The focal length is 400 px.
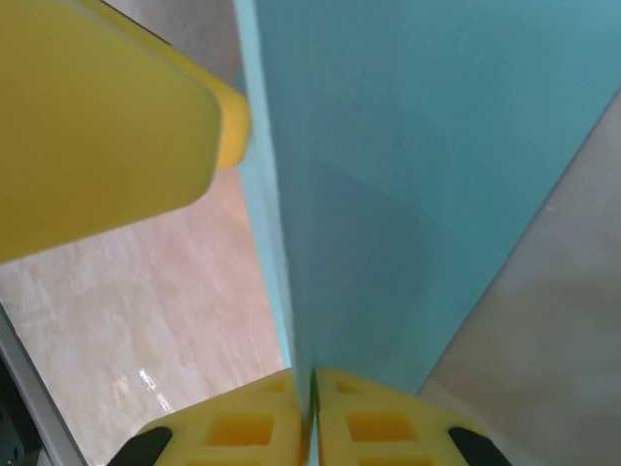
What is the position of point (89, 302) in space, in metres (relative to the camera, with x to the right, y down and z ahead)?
(-0.113, 0.035, 0.200)

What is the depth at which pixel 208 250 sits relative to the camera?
14.1cm

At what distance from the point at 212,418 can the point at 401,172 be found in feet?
0.21

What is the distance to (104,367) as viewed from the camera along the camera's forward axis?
196mm

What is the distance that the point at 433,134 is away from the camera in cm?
8.8

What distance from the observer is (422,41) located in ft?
0.29

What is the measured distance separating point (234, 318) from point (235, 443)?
66mm

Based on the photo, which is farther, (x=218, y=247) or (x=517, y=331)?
(x=218, y=247)

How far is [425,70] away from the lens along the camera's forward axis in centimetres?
8.8

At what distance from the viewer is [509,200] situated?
82 millimetres

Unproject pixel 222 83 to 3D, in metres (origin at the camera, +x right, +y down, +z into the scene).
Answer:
(-0.016, -0.028, 0.074)

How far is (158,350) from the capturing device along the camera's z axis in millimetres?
165

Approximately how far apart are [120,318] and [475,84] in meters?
0.17

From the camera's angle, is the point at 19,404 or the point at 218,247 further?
the point at 19,404

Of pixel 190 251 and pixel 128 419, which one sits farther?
pixel 128 419

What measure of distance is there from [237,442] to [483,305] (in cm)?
5.9

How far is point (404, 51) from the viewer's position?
0.09 meters

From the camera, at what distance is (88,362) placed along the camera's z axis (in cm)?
20.6

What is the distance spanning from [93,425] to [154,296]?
10.3 cm

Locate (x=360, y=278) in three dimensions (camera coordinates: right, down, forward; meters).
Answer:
(0.012, 0.011, 0.100)

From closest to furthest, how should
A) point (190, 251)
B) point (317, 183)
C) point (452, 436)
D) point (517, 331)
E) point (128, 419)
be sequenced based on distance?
1. point (452, 436)
2. point (517, 331)
3. point (317, 183)
4. point (190, 251)
5. point (128, 419)

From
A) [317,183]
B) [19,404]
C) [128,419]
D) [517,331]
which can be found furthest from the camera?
[19,404]

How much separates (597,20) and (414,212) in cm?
4.8
